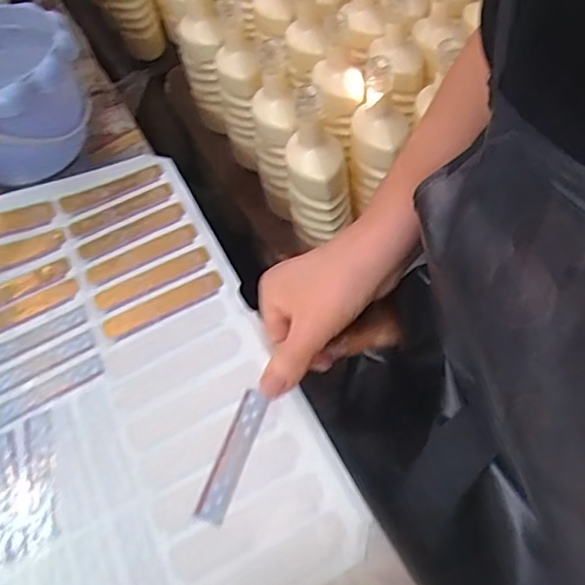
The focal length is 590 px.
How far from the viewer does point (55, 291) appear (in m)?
0.484

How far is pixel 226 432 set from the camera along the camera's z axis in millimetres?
402

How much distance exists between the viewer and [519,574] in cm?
30.6

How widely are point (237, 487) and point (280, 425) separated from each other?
1.79 inches

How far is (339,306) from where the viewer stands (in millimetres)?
377

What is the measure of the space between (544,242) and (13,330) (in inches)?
15.74

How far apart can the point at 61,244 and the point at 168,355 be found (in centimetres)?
15.7

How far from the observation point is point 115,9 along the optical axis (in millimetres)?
1055

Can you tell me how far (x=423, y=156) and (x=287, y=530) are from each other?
25.0cm

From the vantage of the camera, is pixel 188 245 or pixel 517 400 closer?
pixel 517 400

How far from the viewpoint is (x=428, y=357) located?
37.9 cm

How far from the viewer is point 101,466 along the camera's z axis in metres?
0.399

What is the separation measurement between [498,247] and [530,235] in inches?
0.70

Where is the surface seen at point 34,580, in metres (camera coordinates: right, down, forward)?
(-0.147, 0.164, 0.368)

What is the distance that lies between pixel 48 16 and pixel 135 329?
0.288m

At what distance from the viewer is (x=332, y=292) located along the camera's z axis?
37.5cm

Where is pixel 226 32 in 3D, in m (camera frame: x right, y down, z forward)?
(-0.096, -0.376, 0.825)

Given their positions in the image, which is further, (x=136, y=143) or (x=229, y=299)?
(x=136, y=143)

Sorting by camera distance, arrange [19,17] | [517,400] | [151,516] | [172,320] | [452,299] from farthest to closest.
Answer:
[19,17] → [172,320] → [151,516] → [452,299] → [517,400]

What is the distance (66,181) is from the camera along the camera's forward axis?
1.768 feet

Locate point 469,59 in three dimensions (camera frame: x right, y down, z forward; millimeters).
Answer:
(125, -164, 396)

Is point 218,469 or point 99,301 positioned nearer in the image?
point 218,469

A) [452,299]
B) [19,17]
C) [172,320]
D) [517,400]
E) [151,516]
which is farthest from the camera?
[19,17]
